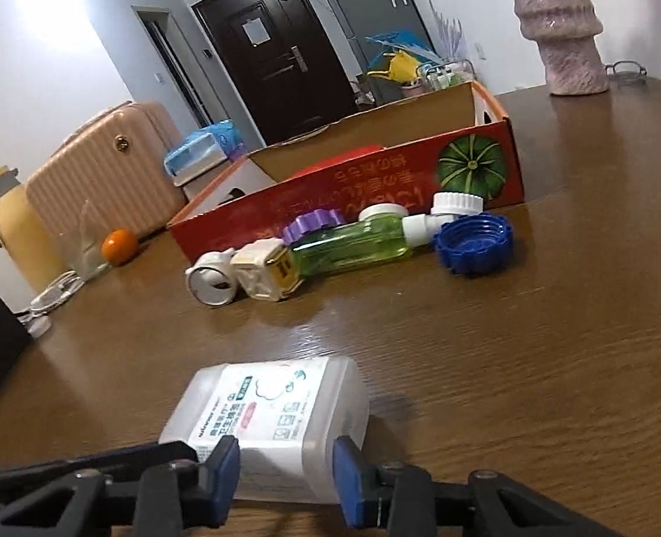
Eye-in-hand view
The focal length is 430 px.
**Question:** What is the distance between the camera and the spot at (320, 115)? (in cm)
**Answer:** 477.0 cm.

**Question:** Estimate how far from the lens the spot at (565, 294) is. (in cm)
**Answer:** 22.2 cm.

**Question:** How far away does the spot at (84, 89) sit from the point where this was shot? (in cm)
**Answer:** 252.5 cm.

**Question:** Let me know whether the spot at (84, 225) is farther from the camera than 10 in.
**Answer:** Yes.

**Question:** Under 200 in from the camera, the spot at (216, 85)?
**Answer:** Yes.

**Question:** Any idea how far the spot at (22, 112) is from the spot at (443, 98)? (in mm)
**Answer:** 3385 mm.

